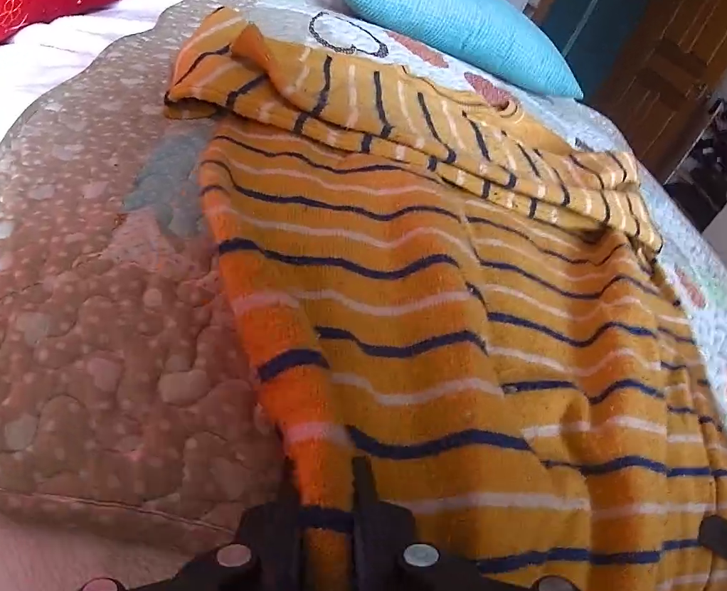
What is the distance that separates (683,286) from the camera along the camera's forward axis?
389mm

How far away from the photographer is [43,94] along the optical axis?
0.687 ft

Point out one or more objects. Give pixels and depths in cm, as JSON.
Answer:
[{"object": "quilt", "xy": [49, 306], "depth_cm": 12.5}, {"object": "striped sweater", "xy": [476, 320], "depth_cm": 16.9}]

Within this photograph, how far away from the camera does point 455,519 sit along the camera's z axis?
0.11m

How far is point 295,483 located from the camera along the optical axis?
0.10 metres

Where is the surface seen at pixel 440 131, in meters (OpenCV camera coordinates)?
(0.058, -0.123, 0.308)

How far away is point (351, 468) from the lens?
0.11 meters

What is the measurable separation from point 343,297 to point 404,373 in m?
0.04

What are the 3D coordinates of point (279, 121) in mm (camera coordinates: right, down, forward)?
(-47, -103, 240)

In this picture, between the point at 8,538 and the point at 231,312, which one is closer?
the point at 8,538

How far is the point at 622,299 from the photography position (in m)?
0.22

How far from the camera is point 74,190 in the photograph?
171 mm

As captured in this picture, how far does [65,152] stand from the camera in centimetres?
18.6

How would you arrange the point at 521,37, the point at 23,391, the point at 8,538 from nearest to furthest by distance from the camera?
the point at 8,538, the point at 23,391, the point at 521,37

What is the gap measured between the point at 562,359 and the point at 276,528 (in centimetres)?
16.8

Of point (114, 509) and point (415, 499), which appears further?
point (415, 499)

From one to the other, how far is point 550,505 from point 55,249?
209mm

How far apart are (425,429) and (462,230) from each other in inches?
4.39
